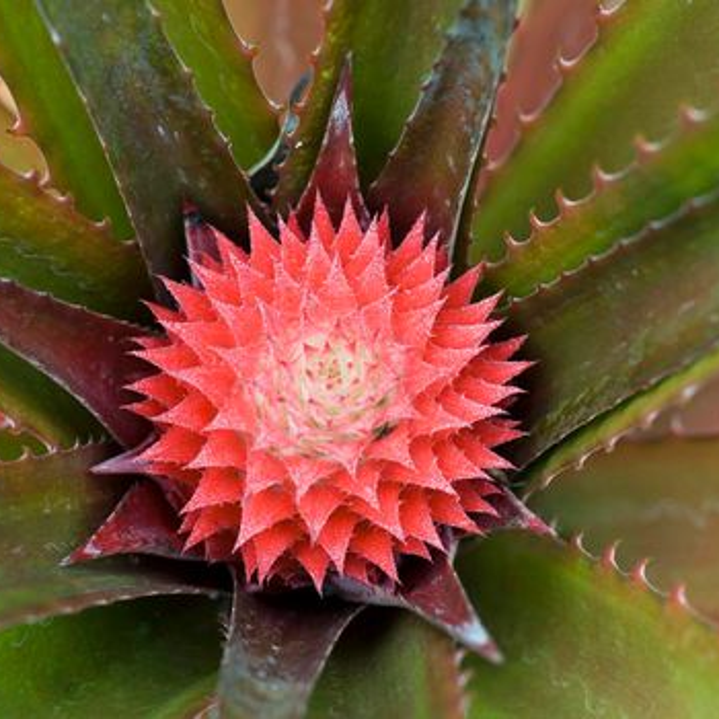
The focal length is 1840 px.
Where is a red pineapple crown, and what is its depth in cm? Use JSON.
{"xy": [325, 399], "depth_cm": 31.5}
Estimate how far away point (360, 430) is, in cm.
31.5
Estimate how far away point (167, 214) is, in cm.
35.1
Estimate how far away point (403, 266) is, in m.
0.346
